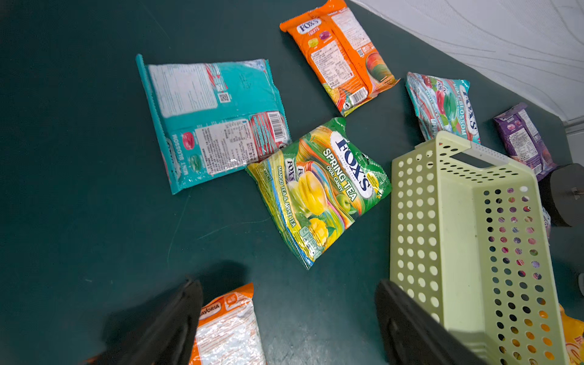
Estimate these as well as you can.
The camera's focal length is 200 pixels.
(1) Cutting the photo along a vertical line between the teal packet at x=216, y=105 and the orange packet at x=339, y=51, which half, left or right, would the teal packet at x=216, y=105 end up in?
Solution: left
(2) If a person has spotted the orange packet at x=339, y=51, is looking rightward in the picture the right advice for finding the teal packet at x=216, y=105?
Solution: no
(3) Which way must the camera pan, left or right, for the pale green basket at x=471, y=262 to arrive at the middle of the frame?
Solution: right
